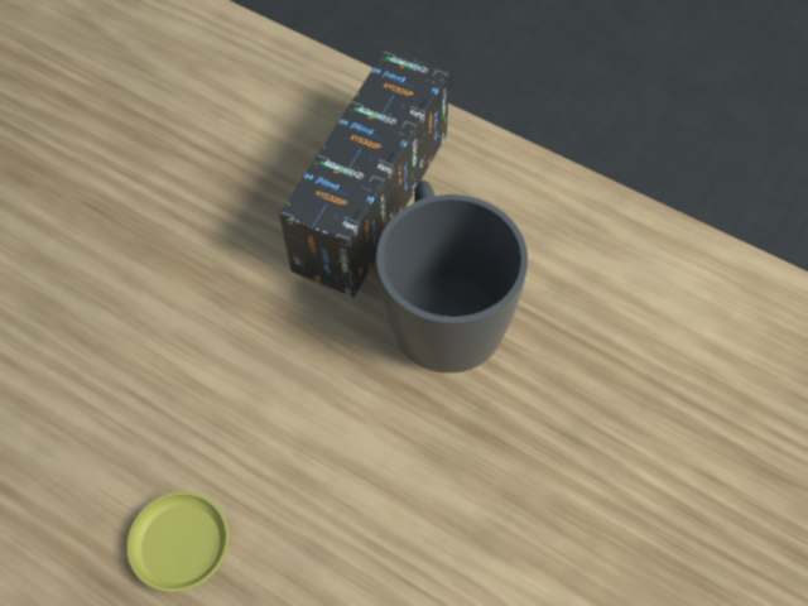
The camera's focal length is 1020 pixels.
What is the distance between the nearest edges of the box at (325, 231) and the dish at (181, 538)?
Around 175 millimeters

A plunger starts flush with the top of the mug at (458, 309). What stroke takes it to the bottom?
Around 86 millimeters

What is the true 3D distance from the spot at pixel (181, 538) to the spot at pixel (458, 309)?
Around 244 millimeters

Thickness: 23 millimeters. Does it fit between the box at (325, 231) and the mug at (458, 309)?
Nope

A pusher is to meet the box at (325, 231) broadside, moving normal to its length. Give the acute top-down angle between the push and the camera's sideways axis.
Around 26 deg

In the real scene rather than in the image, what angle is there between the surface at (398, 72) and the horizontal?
Around 0 deg

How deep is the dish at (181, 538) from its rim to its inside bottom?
Around 8 millimeters

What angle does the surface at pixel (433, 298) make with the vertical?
Around 90 deg

